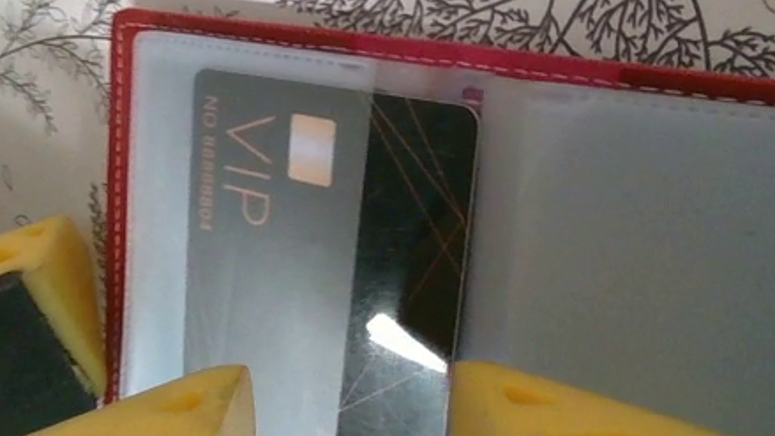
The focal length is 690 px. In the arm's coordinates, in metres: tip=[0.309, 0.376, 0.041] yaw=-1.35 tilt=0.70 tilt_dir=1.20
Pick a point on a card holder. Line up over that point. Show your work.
Card holder: pixel (692, 239)
Spot straight below the gripper: (427, 345)
Gap right in the image ~ 0.039 m
Gap up in the image ~ 0.021 m
Image right, in the arm's axes = (cos(yaw), sin(yaw)) = (cos(-1.35), sin(-1.35)) = (0.219, -0.976)
Image up, in the arm's axes = (-sin(yaw), cos(yaw)) = (0.976, 0.219)
Move = gap right * image right + gap up * image up = 0.039 * (0.219, -0.976) + 0.021 * (0.976, 0.219) = (0.029, -0.033) m
Target = tip + move = (0.309, 0.376) + (0.029, -0.033) = (0.338, 0.343) m
Distance to move = sqrt(0.029**2 + (-0.033)**2) = 0.044 m
Lined up before moving (within 0.02 m)? 0.044 >= 0.02, so no
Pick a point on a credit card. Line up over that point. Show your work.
Credit card: pixel (323, 239)
Spot straight below the gripper: (427, 345)
Gap right in the image ~ -0.019 m
Gap up in the image ~ 0.016 m
Image right, in the arm's axes = (cos(yaw), sin(yaw)) = (cos(-1.35), sin(-1.35)) = (0.219, -0.976)
Image up, in the arm's axes = (-sin(yaw), cos(yaw)) = (0.976, 0.219)
Move = gap right * image right + gap up * image up = -0.019 * (0.219, -0.976) + 0.016 * (0.976, 0.219) = (0.011, 0.022) m
Target = tip + move = (0.309, 0.376) + (0.011, 0.022) = (0.320, 0.398) m
Distance to move = sqrt(0.011**2 + 0.022**2) = 0.025 m
Lined up before moving (within 0.02 m)? 0.025 >= 0.02, so no
